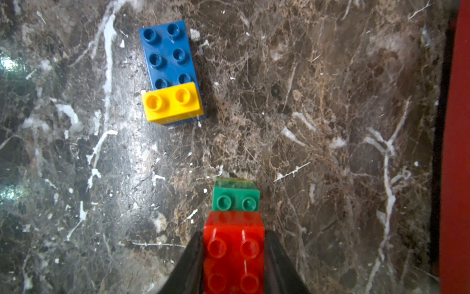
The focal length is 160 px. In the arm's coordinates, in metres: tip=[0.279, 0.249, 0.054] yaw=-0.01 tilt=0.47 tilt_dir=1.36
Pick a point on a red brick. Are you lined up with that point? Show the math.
Red brick: at (233, 257)
Where the gripper would land: (235, 240)
Offset right in the picture ≈ -0.002 m
Offset up in the picture ≈ -0.001 m
Picture right, in the arm's axes = (cos(yaw), sin(yaw)) = (cos(-0.01), sin(-0.01)) = (1.000, -0.010)
Picture up, in the arm's axes = (-sin(yaw), cos(yaw)) = (0.010, 1.000)
Move = offset right * picture right + offset up * picture up = -0.002 * (1.000, -0.010) + (-0.001) * (0.010, 1.000) = (-0.002, -0.001) m
New position = tip + move = (0.279, 0.249) + (-0.002, -0.001) = (0.277, 0.248) m
Distance to move = sqrt((-0.002)^2 + (-0.001)^2) = 0.002 m
Lined up (within 0.02 m)? 0.002 < 0.02, so yes
